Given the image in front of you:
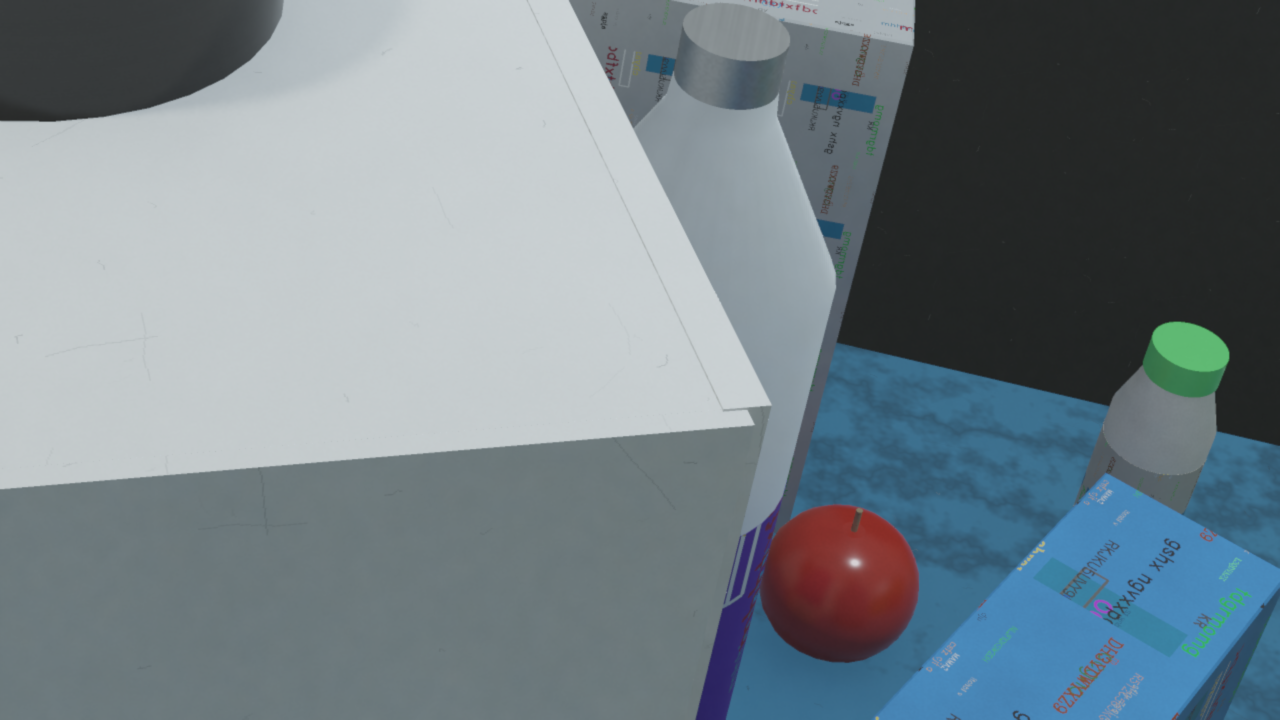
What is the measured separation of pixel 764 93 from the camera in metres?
0.638

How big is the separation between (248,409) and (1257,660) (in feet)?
2.239

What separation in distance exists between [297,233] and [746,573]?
386mm

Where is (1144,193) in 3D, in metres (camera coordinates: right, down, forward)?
(0.290, -0.096, 1.333)

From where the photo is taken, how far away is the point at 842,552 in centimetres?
86.2

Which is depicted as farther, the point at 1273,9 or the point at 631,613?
the point at 1273,9

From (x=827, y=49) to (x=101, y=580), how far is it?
51.7 centimetres

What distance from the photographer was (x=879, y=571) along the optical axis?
2.827 feet

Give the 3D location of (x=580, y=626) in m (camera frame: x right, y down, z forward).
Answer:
(-0.009, 0.042, 0.362)

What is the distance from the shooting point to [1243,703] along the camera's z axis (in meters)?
0.910

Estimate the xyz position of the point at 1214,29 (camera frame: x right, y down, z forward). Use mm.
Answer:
(313, -180, 1264)

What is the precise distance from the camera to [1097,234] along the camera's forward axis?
4.447 feet

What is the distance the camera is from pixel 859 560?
0.861 metres

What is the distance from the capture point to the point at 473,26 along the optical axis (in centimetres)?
42.0

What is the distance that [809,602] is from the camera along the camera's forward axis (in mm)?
860

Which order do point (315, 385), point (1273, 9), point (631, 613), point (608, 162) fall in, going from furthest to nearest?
point (1273, 9), point (608, 162), point (631, 613), point (315, 385)

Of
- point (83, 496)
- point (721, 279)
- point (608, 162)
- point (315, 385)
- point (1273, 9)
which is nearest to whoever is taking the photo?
point (83, 496)

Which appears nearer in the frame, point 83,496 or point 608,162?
point 83,496

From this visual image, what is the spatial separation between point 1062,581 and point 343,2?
1.087 ft

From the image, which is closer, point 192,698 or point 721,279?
point 192,698

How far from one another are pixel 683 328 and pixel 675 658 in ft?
0.180

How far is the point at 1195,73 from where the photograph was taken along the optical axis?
1.282m

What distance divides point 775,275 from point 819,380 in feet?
0.792
